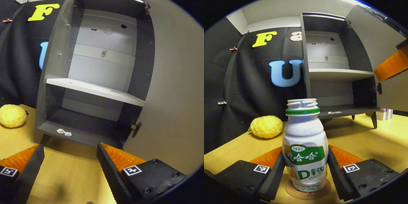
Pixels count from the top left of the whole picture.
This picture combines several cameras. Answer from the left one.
If I'm looking through this camera, how far away is the grey cabinet at column 96, row 75 in m?
0.568
distance camera the surface at column 55, row 153
Use m.
0.360
Which of the surface at column 114, row 25 and the surface at column 64, row 41 is at the front, depth-wise?
surface at column 64, row 41
What's the range from the camera to the surface at column 105, row 74 in m?
0.571
